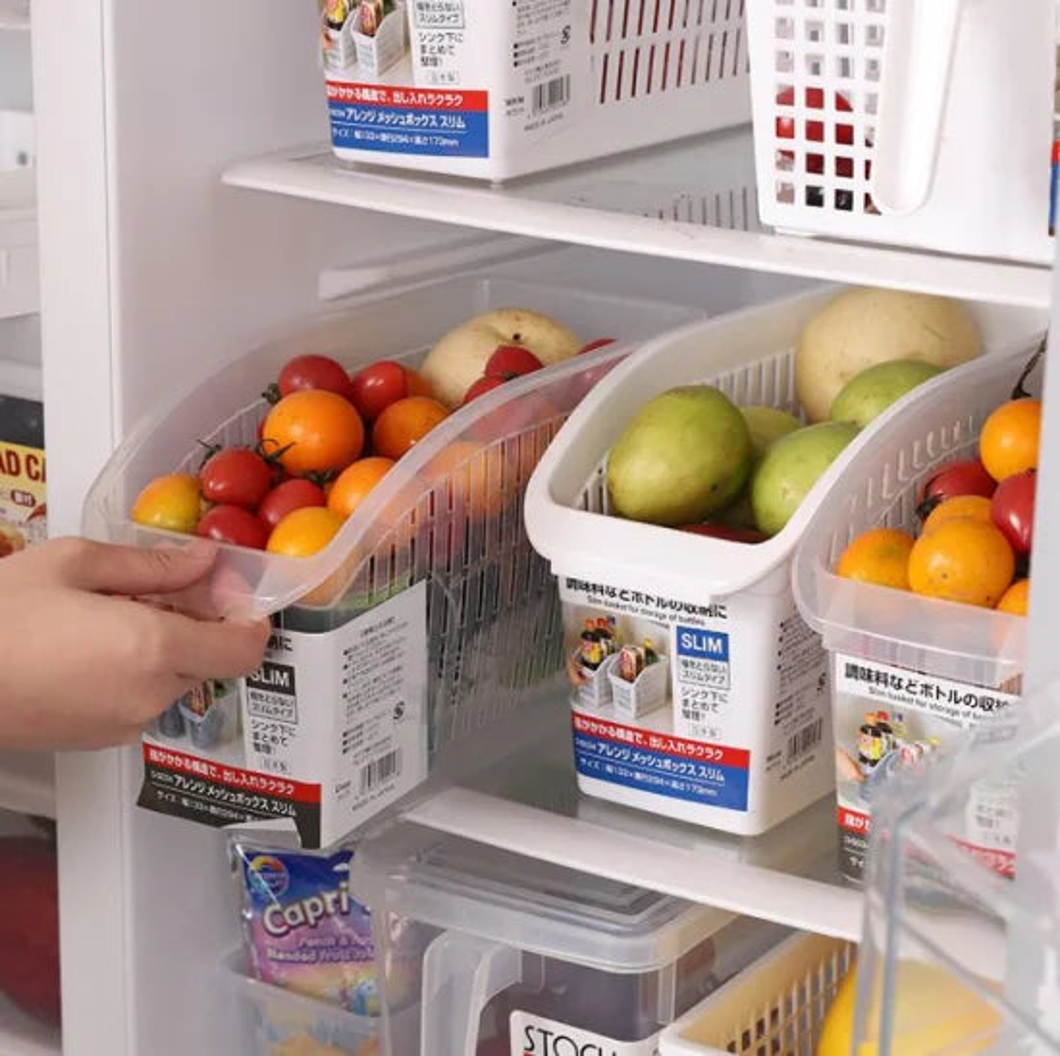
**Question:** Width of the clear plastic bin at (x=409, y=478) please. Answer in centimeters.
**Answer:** It measures about 12.8 centimeters.

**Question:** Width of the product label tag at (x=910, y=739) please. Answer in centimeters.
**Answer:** It measures about 9.7 centimeters.

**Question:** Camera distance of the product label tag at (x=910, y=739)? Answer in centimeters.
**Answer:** Looks like 147.4 centimeters.

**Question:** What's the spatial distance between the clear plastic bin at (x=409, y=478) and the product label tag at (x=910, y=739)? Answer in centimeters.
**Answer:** Somewhere around 26.5 centimeters.

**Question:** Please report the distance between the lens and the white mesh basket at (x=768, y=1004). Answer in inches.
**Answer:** The depth is 63.0 inches.

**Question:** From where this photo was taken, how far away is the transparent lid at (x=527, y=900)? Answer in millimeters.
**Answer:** That's 1596 millimeters.

